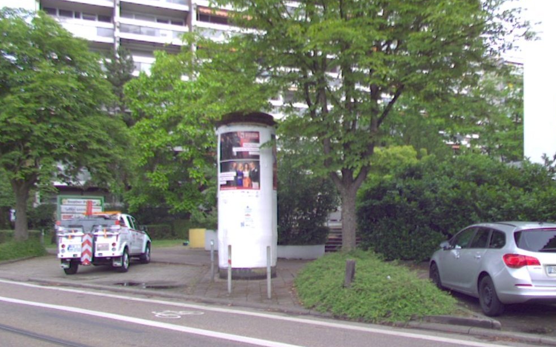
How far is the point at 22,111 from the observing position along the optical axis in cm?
2400

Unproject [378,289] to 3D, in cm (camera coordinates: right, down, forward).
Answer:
(173, 193, 947)

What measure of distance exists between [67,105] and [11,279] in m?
8.07

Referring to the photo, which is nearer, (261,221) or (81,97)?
(261,221)

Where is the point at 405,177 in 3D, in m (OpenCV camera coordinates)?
(4.34, 0.12, 18.82)

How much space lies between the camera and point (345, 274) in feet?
36.2

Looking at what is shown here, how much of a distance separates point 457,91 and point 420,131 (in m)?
28.5

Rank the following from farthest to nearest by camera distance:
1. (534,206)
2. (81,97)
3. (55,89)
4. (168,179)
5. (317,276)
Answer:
1. (168,179)
2. (81,97)
3. (55,89)
4. (534,206)
5. (317,276)

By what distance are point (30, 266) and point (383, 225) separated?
1455 cm

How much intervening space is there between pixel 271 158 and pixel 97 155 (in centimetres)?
1360

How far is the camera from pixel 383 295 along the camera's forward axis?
9.18 meters

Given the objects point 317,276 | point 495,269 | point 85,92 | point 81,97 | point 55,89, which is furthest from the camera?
point 85,92

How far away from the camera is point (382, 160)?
12966mm

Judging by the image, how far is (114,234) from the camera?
17.6m

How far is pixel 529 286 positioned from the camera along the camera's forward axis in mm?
7838

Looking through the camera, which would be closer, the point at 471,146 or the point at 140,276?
the point at 140,276

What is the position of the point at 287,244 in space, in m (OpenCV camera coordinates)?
(0.40, 2.52, 20.64)

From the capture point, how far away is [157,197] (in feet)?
124

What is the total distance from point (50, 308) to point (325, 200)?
1087cm

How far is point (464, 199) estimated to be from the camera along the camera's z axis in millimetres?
15556

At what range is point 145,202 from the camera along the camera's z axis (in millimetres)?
36565

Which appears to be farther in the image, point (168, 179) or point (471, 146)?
point (471, 146)

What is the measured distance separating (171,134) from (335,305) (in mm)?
31826
